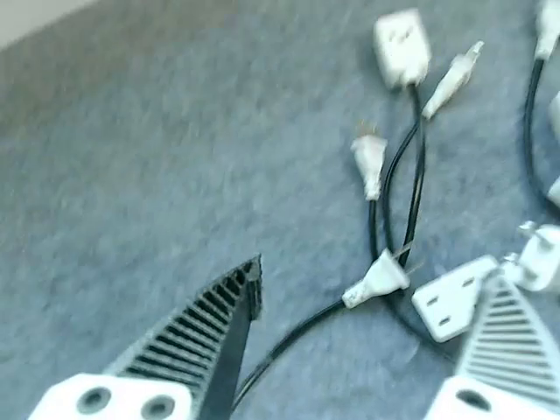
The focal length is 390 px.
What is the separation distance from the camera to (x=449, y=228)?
251 mm

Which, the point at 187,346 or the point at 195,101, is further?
the point at 195,101

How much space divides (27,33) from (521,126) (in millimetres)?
507

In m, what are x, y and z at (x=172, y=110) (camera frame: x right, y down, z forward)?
(-0.093, -0.088, 0.349)

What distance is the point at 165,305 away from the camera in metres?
0.29

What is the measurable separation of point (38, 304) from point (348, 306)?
9.86 inches

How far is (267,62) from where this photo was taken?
335 millimetres

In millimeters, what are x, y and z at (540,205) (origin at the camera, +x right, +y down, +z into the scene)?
(158, -3, 240)

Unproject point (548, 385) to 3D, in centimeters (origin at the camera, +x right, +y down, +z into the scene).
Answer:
(4.8, 3.1, 7.0)

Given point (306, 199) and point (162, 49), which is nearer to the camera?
point (306, 199)

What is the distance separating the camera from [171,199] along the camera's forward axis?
31.8 centimetres

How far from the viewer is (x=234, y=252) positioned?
0.943 ft

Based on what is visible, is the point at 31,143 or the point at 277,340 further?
the point at 31,143

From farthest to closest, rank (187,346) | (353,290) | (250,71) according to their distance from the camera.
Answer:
(250,71)
(353,290)
(187,346)

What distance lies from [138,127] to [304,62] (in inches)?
6.14

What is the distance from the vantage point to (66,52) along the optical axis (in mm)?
419

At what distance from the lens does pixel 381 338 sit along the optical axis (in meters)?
0.24

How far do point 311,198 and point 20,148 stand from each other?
11.94 inches

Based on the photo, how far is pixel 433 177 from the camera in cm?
26.4

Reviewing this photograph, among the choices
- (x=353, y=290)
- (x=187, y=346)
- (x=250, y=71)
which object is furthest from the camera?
(x=250, y=71)

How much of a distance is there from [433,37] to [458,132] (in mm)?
81

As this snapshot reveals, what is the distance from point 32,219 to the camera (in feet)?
1.17

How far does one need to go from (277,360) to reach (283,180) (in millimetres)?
126
